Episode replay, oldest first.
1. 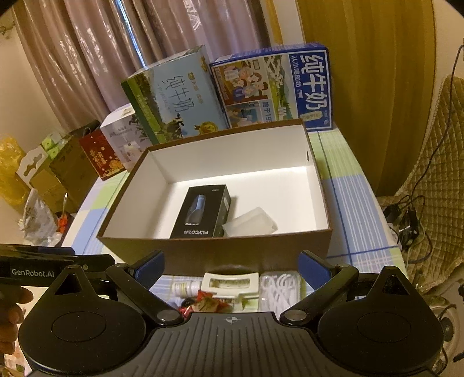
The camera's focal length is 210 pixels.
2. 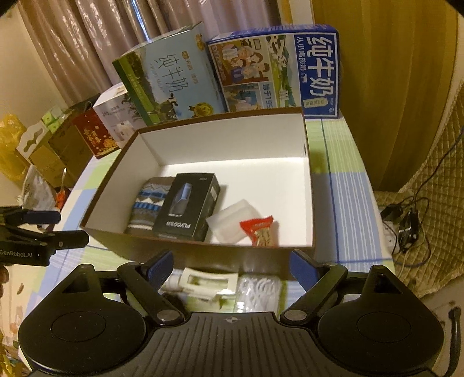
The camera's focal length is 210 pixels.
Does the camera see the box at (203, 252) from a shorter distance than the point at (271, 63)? yes
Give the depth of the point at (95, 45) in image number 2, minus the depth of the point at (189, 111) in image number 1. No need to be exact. 510 mm
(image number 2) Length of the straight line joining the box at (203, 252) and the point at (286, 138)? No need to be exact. 260 mm
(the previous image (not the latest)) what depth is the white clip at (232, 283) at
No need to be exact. 303 mm
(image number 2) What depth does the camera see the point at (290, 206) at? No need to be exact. 357 mm
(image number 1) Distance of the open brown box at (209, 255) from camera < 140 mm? no
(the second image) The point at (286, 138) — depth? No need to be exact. 382 mm
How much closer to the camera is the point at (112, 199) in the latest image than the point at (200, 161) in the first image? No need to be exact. 110 mm
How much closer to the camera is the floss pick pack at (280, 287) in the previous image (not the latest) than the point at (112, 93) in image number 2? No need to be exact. 190 mm
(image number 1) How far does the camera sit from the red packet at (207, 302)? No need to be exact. 268 mm
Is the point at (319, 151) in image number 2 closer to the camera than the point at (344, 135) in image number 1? yes
